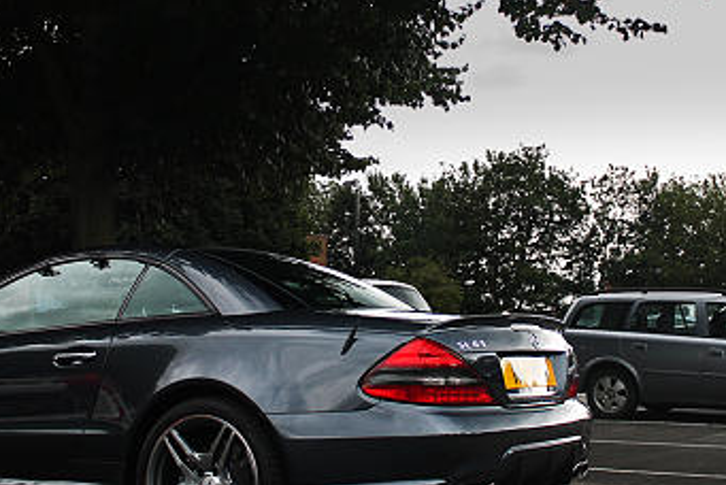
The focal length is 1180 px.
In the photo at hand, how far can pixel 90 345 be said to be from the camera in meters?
5.72

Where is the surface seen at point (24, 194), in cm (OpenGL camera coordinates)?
(-717, 102, -2505)

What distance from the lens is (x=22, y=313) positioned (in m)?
6.15

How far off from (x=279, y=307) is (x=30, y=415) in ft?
4.51

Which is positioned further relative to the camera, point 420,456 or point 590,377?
point 590,377

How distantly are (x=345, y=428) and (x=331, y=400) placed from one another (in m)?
0.14

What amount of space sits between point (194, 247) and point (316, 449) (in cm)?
154

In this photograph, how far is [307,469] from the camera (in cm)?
500

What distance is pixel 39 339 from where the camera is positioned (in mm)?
5948

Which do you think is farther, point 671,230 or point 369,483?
point 671,230

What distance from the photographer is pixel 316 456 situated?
16.4 ft

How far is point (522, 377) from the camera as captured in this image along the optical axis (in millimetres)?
5439

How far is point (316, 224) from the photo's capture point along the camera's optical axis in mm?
62579

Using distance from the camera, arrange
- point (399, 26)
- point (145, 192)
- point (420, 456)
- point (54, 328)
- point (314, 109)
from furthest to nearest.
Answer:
1. point (145, 192)
2. point (314, 109)
3. point (399, 26)
4. point (54, 328)
5. point (420, 456)

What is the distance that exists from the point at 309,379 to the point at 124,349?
3.35 feet

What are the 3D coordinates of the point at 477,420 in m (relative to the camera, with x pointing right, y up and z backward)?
(0.49, -0.75, -5.07)

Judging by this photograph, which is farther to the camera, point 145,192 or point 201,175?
point 145,192

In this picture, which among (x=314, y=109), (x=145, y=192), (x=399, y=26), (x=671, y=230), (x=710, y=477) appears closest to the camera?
(x=710, y=477)

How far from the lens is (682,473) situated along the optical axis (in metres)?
9.23

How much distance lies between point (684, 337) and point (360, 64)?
598 centimetres

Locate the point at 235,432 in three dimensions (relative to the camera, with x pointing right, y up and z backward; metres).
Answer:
(-0.55, -0.82, -5.16)

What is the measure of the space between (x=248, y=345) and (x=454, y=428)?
99 cm

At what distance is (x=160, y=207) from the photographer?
83.2 feet
